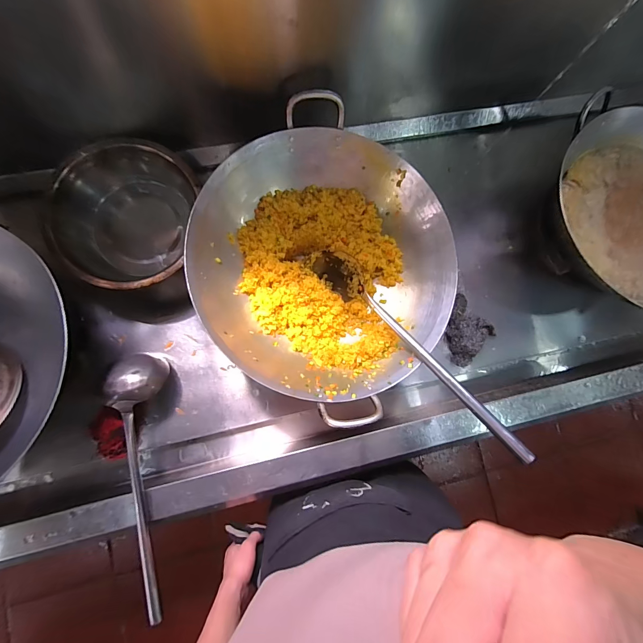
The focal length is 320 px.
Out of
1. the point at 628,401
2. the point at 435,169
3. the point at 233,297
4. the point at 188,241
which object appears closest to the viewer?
the point at 188,241

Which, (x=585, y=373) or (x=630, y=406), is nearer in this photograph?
(x=585, y=373)

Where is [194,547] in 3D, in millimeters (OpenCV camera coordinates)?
(-527, 936, 1341)

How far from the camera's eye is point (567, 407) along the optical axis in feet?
2.374

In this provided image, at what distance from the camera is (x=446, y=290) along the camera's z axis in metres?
0.634

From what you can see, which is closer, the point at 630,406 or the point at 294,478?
the point at 294,478

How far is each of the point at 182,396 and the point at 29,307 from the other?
1.082 ft

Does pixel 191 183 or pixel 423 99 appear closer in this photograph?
pixel 191 183

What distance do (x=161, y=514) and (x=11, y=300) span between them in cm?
49.7

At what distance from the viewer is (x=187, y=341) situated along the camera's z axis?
2.295 ft

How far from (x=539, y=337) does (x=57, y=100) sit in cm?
126.3

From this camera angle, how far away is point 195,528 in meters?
1.332

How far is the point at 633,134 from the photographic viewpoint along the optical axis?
0.673 meters

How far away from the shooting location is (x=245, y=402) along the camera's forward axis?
70.3 cm

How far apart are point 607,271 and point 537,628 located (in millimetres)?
862

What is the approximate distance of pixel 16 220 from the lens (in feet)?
2.306

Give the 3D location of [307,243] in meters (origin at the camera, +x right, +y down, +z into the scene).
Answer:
(-0.031, -0.169, 0.703)

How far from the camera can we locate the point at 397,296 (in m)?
0.702

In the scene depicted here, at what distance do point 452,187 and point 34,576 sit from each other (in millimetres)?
2031

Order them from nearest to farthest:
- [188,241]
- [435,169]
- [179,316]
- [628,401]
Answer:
[188,241], [179,316], [435,169], [628,401]

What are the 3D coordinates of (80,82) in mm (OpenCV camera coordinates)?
(-550, -546, 739)

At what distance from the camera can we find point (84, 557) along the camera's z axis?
1.321 m

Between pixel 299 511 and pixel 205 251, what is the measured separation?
518 mm
